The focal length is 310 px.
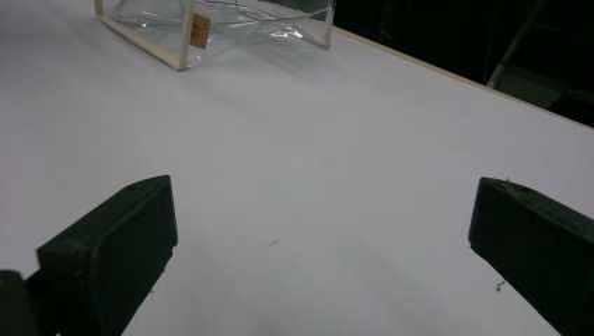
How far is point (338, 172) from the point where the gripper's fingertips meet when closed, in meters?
0.12

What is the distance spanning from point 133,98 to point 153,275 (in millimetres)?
236

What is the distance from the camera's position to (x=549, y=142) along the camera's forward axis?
313mm

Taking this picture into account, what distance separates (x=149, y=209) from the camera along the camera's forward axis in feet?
0.24

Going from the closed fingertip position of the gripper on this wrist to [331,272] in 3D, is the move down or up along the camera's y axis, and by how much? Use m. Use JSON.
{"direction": "down", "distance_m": 0.049}

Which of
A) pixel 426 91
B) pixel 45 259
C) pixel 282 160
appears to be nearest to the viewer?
pixel 45 259

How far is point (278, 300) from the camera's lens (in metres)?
0.14

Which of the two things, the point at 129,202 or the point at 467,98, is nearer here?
the point at 129,202

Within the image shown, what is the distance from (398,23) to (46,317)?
2.12 meters

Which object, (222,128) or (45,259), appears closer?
(45,259)

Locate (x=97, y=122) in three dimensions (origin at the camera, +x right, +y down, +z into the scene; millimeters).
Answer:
(-154, -35, 234)

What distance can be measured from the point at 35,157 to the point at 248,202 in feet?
0.47

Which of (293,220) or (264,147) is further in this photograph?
(264,147)

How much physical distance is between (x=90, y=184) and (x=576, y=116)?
1.24m

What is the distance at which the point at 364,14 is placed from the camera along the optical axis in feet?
6.36

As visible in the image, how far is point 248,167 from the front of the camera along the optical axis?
21.8 cm

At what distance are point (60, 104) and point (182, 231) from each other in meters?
0.17

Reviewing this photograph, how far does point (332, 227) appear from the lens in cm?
18.5

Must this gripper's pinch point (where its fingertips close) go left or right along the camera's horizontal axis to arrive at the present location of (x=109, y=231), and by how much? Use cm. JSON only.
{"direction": "left", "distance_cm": 4.6}

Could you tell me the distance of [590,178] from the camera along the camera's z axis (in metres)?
0.27

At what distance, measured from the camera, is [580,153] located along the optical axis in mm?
302

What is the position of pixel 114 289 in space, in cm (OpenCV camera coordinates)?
(-3.7, 2.5, 6.1)

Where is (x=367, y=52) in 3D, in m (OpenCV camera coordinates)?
(0.109, -0.176, 0.464)

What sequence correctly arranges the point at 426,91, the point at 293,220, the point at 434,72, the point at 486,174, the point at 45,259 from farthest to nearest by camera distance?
the point at 434,72 → the point at 426,91 → the point at 486,174 → the point at 293,220 → the point at 45,259

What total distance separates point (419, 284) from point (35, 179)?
0.23 meters

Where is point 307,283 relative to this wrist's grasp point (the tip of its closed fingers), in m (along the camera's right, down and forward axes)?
(-0.003, 0.052, 0.041)

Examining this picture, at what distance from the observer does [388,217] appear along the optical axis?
19.8 cm
